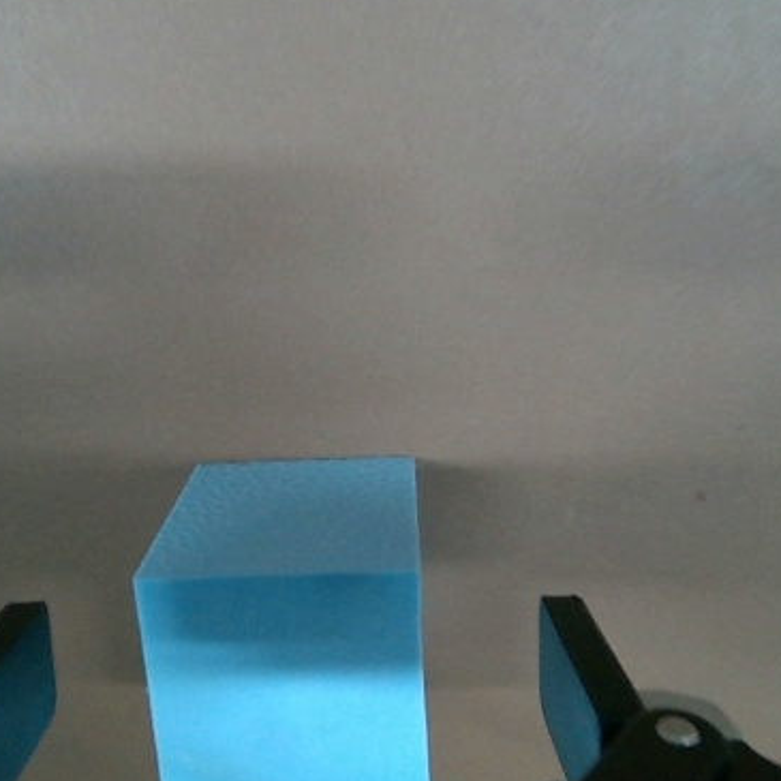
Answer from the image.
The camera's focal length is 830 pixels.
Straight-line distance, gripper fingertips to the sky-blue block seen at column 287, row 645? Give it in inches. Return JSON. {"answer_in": 0.3}
